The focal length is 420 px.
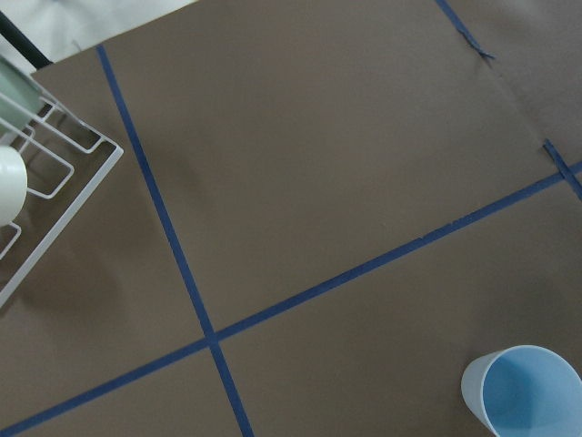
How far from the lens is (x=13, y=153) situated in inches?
14.93

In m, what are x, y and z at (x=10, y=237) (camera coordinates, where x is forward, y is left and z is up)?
(0.461, 0.307, -0.018)

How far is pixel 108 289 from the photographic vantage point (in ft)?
1.44

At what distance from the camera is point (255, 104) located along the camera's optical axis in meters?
0.48

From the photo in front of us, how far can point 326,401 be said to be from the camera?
15.51 inches

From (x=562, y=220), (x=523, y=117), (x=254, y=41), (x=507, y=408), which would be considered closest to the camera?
(x=507, y=408)

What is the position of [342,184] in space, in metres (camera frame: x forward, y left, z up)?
(0.450, -0.054, 0.039)

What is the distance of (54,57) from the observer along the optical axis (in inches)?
25.57

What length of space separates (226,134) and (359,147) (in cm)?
14.9

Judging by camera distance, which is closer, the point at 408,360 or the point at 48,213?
the point at 408,360

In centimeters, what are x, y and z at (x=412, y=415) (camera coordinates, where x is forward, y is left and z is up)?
(38.5, -11.0, -17.7)

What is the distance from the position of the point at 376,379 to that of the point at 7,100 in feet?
1.37

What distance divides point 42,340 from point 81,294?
58mm

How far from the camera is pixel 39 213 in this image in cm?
46.6

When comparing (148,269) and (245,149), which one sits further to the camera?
(245,149)

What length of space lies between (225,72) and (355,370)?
0.36 metres

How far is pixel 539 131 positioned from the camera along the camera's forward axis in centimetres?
44.7

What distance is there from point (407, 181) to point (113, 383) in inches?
14.16

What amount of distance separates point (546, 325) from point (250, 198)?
314 millimetres

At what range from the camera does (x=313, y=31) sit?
505mm

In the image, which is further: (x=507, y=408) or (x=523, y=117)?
(x=523, y=117)

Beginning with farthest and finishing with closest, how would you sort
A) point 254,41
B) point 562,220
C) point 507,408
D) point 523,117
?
1. point 254,41
2. point 523,117
3. point 562,220
4. point 507,408

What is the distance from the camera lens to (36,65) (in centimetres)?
60.0
